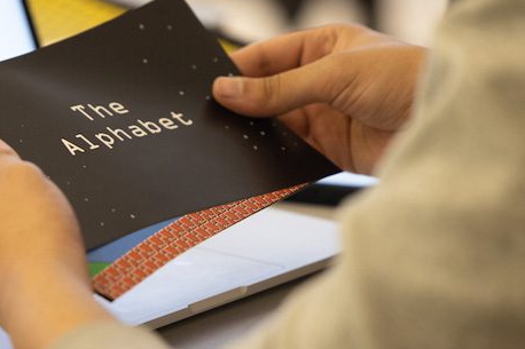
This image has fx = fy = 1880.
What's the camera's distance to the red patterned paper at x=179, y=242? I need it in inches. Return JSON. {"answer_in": 37.5}
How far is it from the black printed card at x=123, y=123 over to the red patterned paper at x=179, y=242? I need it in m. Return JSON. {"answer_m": 0.082}
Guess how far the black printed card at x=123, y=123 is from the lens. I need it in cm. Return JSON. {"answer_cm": 99.9}
